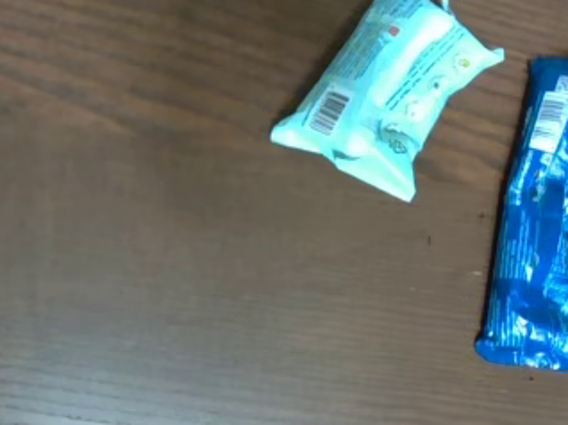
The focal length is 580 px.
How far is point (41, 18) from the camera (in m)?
0.309
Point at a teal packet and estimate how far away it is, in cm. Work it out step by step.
Location: (411, 58)
Endpoints: (340, 166), (453, 14)
Size in pixels = sqrt((453 - 340)^2 + (166 - 14)^2) = 189 px
True size: about 10.5 cm
Depth = focal length * true size / size in pixels = 580 * 10.5 / 189 = 32.2 cm
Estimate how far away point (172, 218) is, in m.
0.322
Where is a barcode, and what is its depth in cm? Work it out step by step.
Location: (329, 113)
Endpoints: (319, 130), (340, 91)
Size in pixels = sqrt((340 - 319)^2 + (130 - 91)^2) = 44 px
True size: about 2.4 cm
Depth = focal length * true size / size in pixels = 580 * 2.4 / 44 = 31.6 cm
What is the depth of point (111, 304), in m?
0.315
